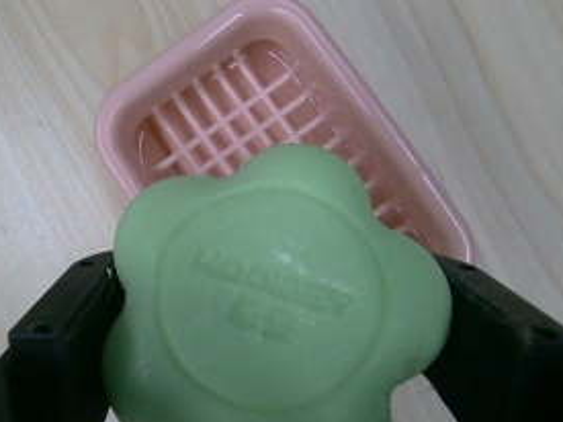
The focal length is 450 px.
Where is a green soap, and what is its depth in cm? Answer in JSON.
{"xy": [287, 312], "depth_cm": 6.5}
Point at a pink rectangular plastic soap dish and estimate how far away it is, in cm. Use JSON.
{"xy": [252, 87], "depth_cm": 16.4}
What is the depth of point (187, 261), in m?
0.07
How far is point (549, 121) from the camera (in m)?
0.17
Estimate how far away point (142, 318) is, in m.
0.07
